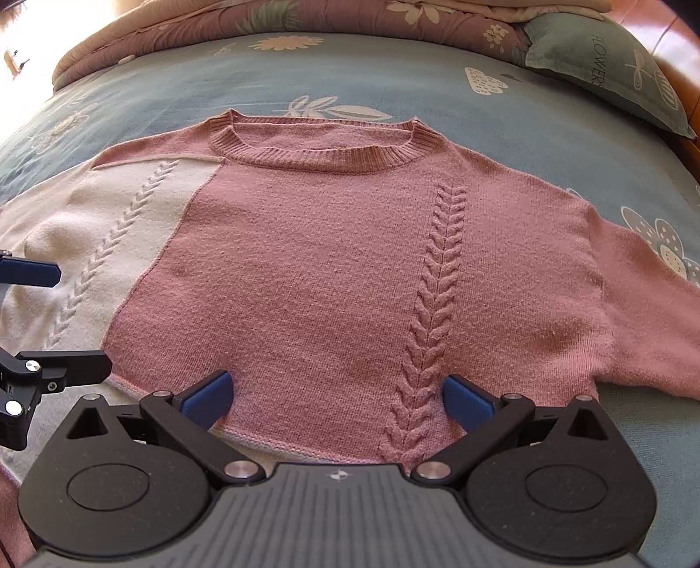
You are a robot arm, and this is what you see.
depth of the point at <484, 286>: 6.6 inches
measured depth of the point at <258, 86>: 14.1 inches
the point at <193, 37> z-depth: 23.4 inches
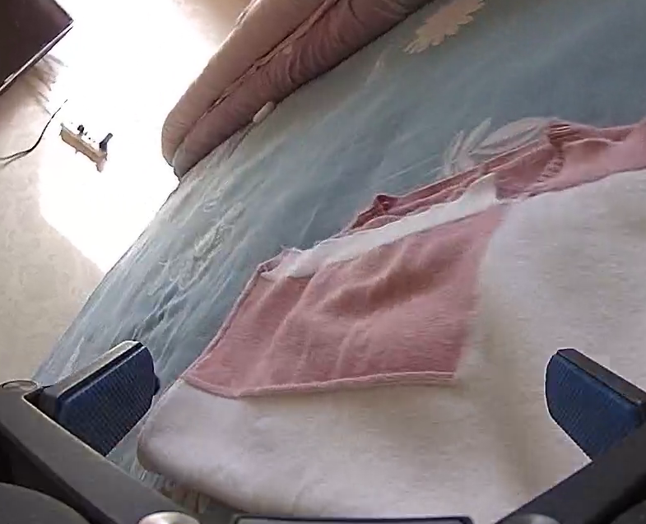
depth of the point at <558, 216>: 11.4 inches
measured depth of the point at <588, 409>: 4.3 inches
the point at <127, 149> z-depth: 86.5 inches
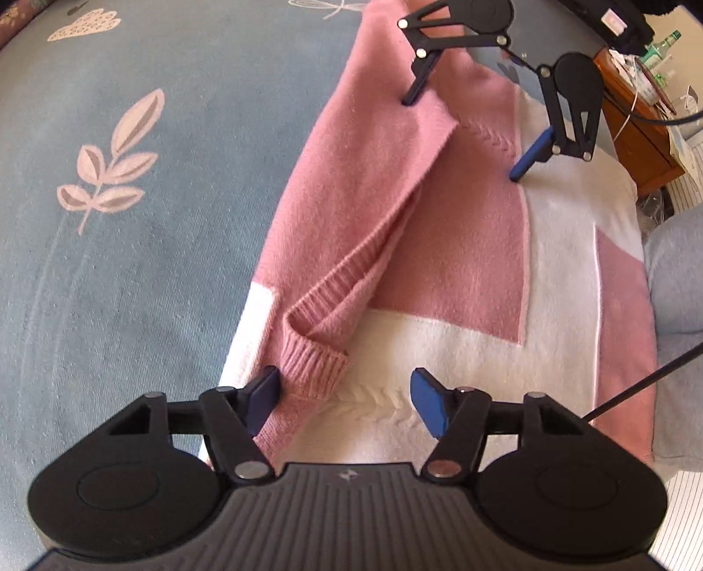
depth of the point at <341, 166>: 6.9 inches
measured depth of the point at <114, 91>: 6.7 inches
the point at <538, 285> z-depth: 8.2 inches
